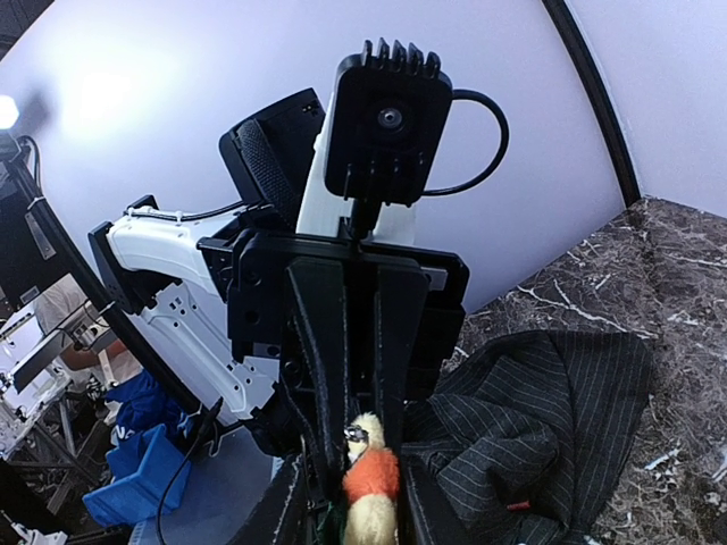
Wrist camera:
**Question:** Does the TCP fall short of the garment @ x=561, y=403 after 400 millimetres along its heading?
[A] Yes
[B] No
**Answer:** [B]

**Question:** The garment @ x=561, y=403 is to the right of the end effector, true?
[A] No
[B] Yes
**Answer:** [B]

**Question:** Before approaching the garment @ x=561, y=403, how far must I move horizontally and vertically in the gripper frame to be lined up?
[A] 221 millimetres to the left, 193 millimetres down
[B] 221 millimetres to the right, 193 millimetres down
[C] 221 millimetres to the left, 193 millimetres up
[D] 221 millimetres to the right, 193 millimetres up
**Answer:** [B]

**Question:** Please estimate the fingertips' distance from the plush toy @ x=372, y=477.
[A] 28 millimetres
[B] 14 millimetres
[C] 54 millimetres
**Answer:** [B]

